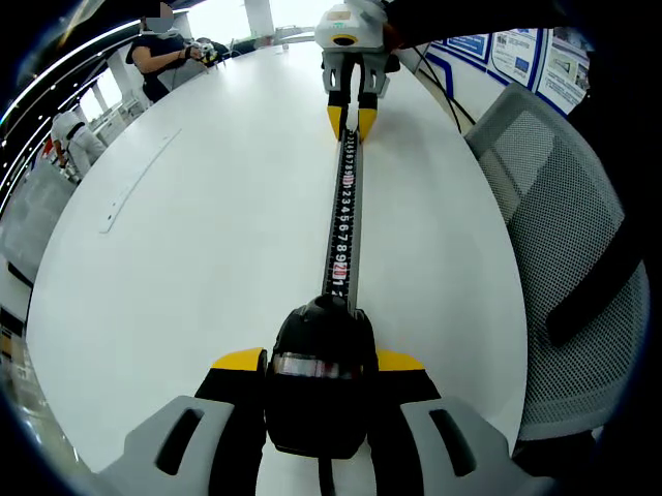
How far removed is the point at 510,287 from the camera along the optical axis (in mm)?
163

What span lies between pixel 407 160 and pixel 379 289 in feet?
0.588

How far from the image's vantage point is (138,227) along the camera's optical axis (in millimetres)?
231

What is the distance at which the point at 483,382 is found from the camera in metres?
0.126

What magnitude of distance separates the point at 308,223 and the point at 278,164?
4.18 inches

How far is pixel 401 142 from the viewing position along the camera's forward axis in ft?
0.897

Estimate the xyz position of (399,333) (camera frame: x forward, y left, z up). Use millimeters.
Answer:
(156, -58, -64)

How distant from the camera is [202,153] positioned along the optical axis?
298 millimetres

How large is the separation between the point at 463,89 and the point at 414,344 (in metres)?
3.066

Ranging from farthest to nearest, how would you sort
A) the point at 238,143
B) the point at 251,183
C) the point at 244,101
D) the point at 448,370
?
the point at 244,101
the point at 238,143
the point at 251,183
the point at 448,370

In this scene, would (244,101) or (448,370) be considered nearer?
(448,370)

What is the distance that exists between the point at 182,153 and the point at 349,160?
310mm

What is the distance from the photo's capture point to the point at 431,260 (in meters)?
0.184

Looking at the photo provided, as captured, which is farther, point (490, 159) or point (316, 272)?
point (490, 159)

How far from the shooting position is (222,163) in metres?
0.273

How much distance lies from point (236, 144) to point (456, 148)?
34.9 cm

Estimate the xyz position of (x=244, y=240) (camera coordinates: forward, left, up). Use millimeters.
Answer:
(205, 80, 12)

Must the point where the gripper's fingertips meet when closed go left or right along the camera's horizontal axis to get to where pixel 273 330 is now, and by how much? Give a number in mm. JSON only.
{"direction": "left", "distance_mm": 45}

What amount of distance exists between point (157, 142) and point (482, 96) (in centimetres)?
267.1

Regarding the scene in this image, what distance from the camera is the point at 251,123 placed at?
13.01 inches

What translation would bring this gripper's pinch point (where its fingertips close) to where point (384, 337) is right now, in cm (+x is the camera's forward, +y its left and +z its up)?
(4.0, -4.2, -0.7)

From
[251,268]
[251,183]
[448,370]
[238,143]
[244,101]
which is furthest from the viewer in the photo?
[244,101]

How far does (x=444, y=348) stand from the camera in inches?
5.76

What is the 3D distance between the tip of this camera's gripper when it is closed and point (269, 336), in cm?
6.6

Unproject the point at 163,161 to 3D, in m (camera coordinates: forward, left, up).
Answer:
(0.308, 0.312, 0.175)

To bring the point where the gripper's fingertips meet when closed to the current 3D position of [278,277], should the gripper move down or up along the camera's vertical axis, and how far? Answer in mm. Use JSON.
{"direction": "up", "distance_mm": 37}

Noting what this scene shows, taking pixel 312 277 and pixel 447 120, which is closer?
pixel 312 277
